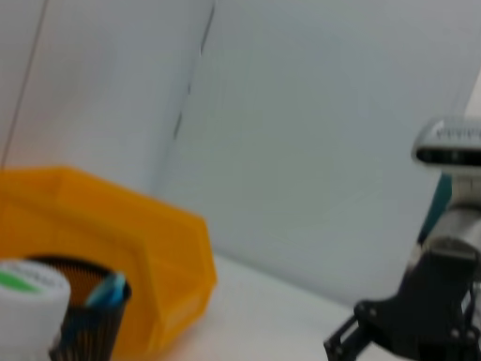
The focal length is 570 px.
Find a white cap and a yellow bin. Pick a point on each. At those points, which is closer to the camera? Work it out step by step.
White cap: pixel (18, 300), depth ≈ 18.0 cm
Yellow bin: pixel (64, 211), depth ≈ 50.6 cm
Compare the depths: 18.0 < 50.6
Closer to the camera: white cap
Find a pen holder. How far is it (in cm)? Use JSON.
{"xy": [81, 356], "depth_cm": 37.2}
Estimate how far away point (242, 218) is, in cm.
91.2
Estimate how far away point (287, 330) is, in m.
0.691
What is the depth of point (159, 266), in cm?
61.2
